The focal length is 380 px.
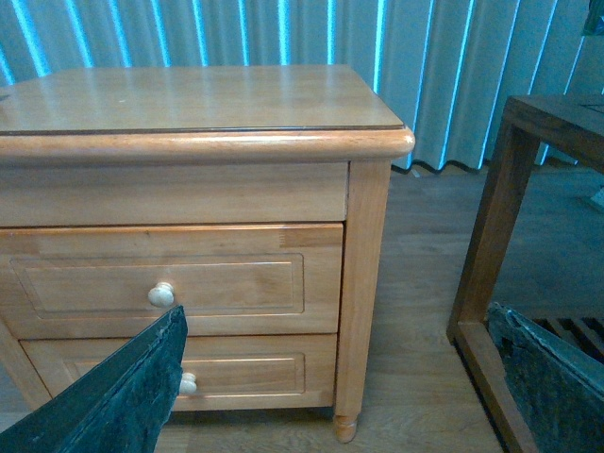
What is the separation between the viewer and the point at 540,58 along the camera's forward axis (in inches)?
53.76

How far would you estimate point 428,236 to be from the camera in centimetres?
113.1

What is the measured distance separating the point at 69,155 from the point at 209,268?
0.160m

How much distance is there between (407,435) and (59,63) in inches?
54.11

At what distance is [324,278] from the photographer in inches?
15.60

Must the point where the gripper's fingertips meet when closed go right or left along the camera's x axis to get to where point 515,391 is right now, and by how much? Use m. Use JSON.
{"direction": "right", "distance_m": 0.043}

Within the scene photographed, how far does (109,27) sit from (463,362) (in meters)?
1.321

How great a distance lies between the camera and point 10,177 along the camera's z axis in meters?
0.326

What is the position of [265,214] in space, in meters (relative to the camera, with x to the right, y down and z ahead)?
(-0.035, -0.016, 0.356)

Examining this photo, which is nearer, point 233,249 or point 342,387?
point 233,249

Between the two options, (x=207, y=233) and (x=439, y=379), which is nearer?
(x=207, y=233)

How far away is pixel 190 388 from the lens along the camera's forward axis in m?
0.463

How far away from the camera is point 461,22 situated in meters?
1.296

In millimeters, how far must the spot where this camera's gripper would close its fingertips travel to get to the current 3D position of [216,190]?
261

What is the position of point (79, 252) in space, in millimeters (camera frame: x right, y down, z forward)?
(-222, 21, 371)

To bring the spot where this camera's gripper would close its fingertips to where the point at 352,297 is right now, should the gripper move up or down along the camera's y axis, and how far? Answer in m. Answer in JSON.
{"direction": "down", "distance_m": 0.051}

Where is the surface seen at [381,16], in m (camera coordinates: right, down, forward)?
(0.273, -0.742, 1.287)

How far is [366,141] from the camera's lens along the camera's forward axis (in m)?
0.311

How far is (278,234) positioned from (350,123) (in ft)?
0.405

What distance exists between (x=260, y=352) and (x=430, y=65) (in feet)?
4.409

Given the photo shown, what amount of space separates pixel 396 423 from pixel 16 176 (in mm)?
620

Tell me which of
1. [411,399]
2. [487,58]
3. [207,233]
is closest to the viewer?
[207,233]

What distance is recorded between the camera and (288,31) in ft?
4.177

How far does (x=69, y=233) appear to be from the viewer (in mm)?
359

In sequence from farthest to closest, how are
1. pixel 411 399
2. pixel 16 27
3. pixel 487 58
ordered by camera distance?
pixel 487 58 > pixel 16 27 > pixel 411 399

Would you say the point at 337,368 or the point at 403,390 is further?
the point at 403,390

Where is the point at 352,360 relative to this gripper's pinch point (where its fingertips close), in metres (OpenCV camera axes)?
(0.055, 0.140, 0.370)
